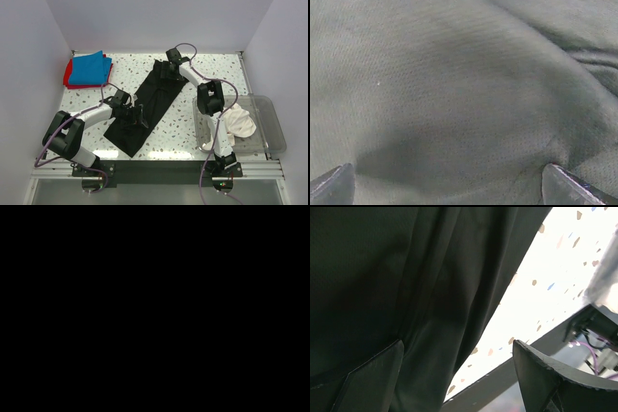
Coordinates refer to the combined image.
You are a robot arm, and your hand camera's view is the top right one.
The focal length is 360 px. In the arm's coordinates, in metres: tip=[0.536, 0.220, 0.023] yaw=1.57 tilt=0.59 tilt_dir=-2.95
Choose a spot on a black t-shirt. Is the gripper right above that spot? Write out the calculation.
Black t-shirt: pixel (425, 61)
Going straight down, the gripper lands at: (448, 171)
Error right in the image ~ -0.008 m
Error up in the image ~ 0.046 m
Image right, in the arm's axes = (cos(yaw), sin(yaw)) = (cos(1.57), sin(1.57)) = (0.001, 1.000)
Image up, in the arm's axes = (-sin(yaw), cos(yaw)) = (-1.000, 0.001)
Move = error right * image right + error up * image up = -0.008 * (0.001, 1.000) + 0.046 * (-1.000, 0.001) = (-0.046, -0.008) m
Target = tip + move = (0.536, 0.220) + (-0.046, -0.008) = (0.490, 0.212) m
Length of the move = sqrt((-0.046)**2 + (-0.008)**2) = 0.047 m
Lined up (within 0.02 m)? 0.047 >= 0.02, so no
